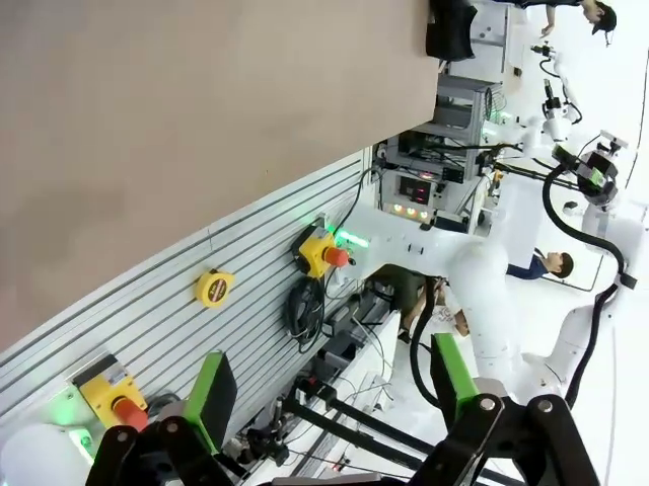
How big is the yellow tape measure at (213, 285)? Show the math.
Physical size ≈ 6.1 cm
Edge pixels: (204, 305), (220, 270)
Size in pixels = √((220 - 204)² + (305 - 270)²) = 38 px
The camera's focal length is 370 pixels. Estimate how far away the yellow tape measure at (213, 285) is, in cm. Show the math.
Depth = focal length · physical size / size in pixels = 370 · 6.1 / 38 = 59.4 cm
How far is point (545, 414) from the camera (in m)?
0.085
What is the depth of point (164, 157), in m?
0.292
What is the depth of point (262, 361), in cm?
79.6
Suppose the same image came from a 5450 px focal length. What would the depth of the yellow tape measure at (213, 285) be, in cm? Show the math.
Depth = focal length · physical size / size in pixels = 5450 · 6.1 / 38 = 874.9 cm
